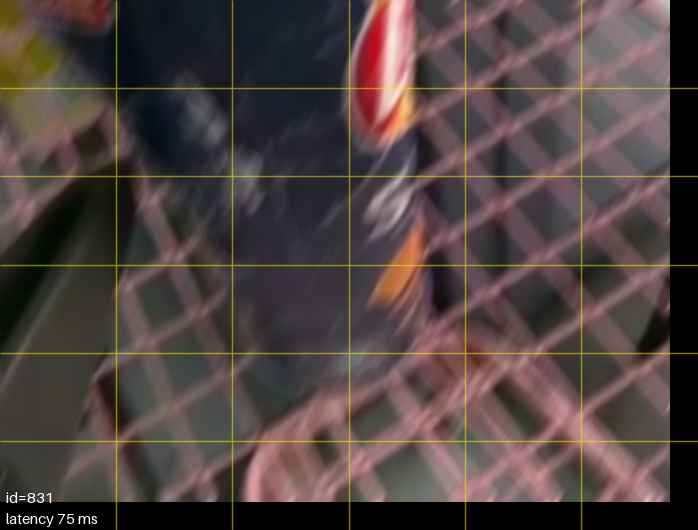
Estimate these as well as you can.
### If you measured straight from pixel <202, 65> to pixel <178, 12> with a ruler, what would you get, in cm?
~1.0 centimeters

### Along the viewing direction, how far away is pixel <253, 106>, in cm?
~10.8 centimeters

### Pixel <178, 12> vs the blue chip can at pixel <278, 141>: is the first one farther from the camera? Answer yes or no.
no

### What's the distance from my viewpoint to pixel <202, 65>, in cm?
~9.9 centimeters

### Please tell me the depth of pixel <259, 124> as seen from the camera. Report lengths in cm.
~11.2 centimeters

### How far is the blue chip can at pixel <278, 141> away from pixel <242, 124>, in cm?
~0.7 centimeters

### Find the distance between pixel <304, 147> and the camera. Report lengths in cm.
~12.0 centimeters

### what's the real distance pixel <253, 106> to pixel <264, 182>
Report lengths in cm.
~2.0 centimeters

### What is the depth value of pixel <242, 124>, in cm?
~11.1 centimeters

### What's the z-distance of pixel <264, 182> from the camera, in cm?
~12.5 centimeters

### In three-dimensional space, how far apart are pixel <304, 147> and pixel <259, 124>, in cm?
~1.0 centimeters

